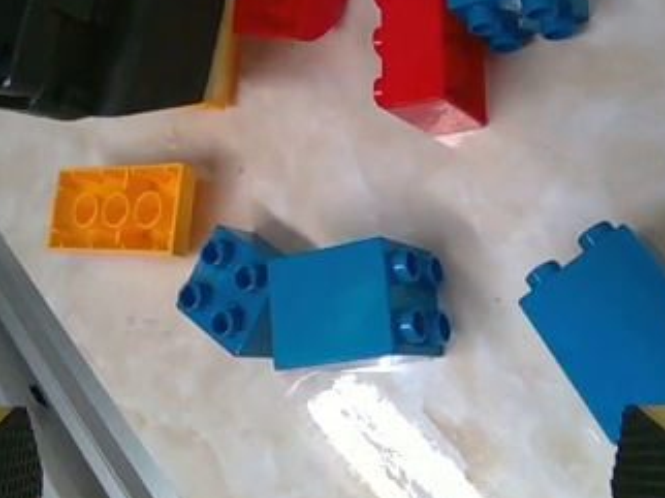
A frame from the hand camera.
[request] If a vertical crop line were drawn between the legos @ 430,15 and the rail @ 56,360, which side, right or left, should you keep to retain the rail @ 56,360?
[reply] Left
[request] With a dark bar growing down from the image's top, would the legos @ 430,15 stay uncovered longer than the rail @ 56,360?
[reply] No
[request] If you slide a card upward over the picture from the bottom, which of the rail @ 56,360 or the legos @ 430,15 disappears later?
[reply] The legos
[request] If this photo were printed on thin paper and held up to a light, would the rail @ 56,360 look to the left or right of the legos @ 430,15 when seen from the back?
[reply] Right
